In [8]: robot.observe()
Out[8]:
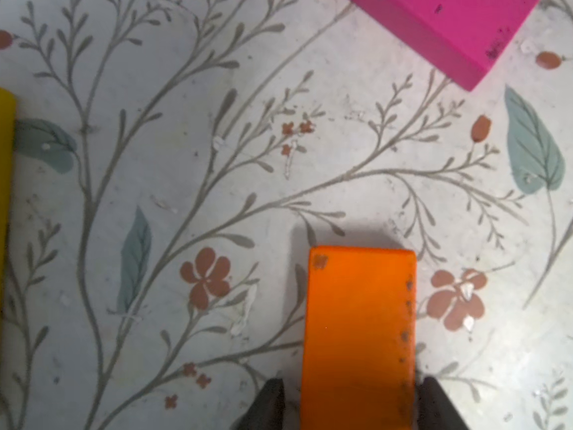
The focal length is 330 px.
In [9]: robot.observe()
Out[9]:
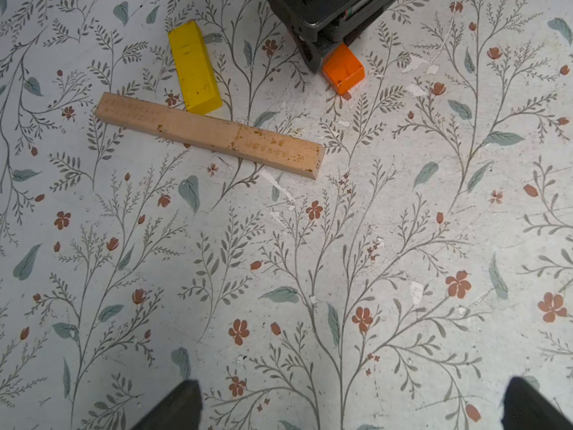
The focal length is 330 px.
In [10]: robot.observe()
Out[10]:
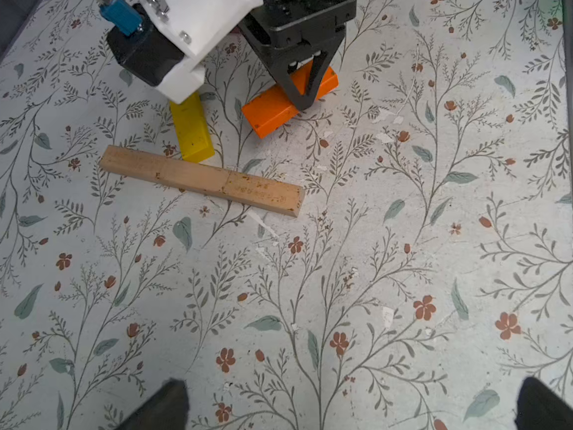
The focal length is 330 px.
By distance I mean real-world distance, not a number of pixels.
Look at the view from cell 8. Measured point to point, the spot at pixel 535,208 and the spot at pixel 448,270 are 0.03 m apart.
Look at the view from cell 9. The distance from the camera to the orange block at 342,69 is 0.28 m.
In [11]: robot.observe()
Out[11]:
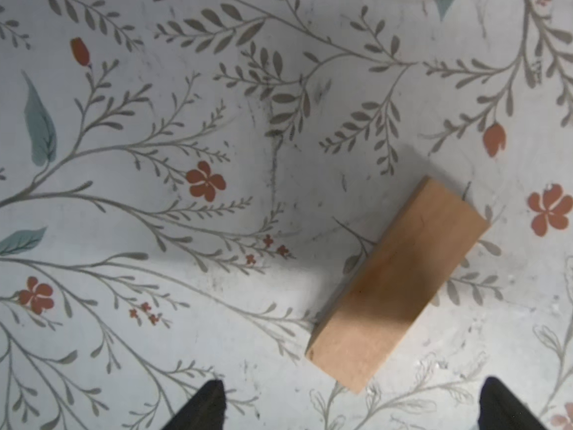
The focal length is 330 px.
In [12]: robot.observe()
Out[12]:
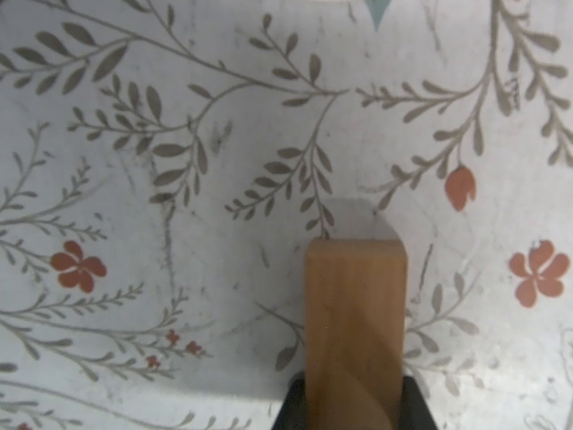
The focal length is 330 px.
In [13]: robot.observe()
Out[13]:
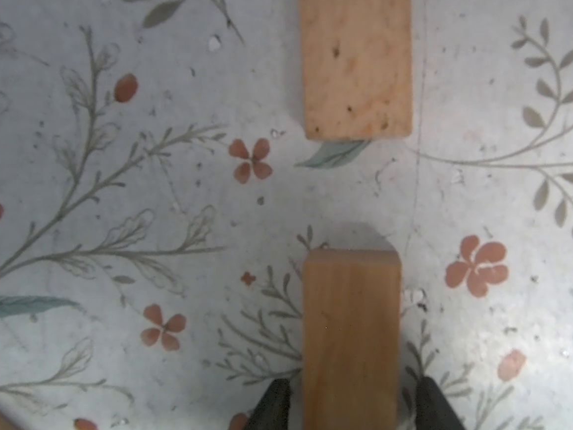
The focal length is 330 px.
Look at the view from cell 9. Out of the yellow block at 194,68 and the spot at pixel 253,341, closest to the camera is the spot at pixel 253,341.
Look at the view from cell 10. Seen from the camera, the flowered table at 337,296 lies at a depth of 0.28 m.
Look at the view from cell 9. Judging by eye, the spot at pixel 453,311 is 0.22 m from the camera.
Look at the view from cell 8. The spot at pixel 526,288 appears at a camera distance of 0.09 m.
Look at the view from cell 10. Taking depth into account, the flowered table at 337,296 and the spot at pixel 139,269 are 0.19 m apart.
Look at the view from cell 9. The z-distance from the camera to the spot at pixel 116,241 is 0.32 m.
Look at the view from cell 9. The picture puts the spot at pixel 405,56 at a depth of 0.28 m.
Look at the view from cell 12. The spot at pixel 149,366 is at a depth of 0.11 m.
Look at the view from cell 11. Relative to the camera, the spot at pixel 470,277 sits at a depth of 0.11 m.
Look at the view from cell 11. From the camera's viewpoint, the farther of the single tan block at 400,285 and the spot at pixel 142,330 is the spot at pixel 142,330.
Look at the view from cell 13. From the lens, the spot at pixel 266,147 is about 0.09 m away.
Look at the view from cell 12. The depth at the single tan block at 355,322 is 0.08 m.
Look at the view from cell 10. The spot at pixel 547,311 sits 0.22 m from the camera.
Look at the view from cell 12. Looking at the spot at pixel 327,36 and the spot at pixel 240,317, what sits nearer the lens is the spot at pixel 327,36.
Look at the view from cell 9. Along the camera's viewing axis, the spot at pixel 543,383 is 0.19 m out.
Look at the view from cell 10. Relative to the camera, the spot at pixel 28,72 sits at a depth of 0.50 m.
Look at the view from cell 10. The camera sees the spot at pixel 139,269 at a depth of 0.35 m.
